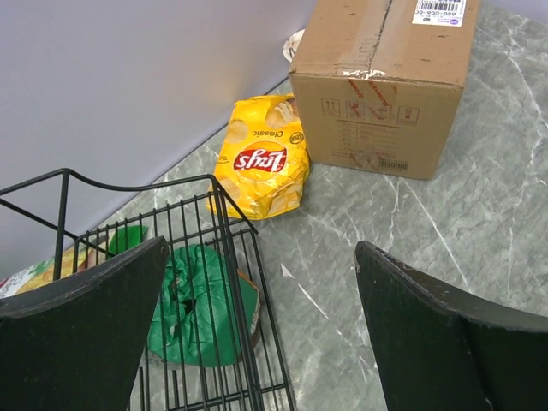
Relative to my fingertips, how far to the side is the white label at (x=431, y=12)?
About 17.8 centimetres to the right.
How far is it, along the gripper's heading, from the fingertips to the white label at (x=431, y=12)?
It's 32.4 centimetres.
Would the hand remain short of the yellow bag at (x=263, y=164) following a 14 centimetres forward move along its axis?
yes
